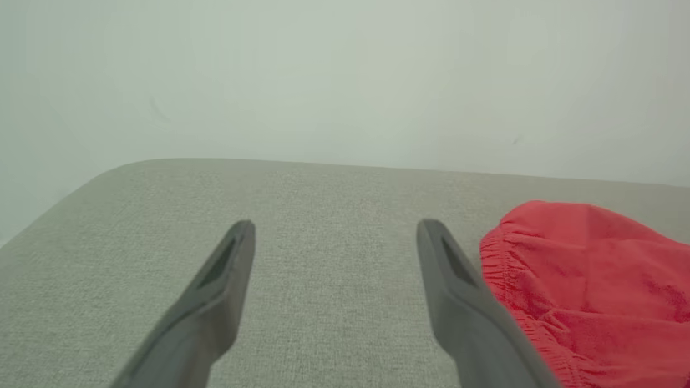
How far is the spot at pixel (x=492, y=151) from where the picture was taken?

Roughly 697 mm from the viewpoint.

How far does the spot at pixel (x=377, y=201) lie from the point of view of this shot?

The camera is 417 mm from the spot at pixel (x=377, y=201).

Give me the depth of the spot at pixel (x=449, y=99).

The depth is 662 mm.

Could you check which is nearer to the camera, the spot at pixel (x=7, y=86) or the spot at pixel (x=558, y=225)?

The spot at pixel (x=558, y=225), I think.

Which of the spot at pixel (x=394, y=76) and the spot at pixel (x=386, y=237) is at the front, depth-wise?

I'd say the spot at pixel (x=386, y=237).

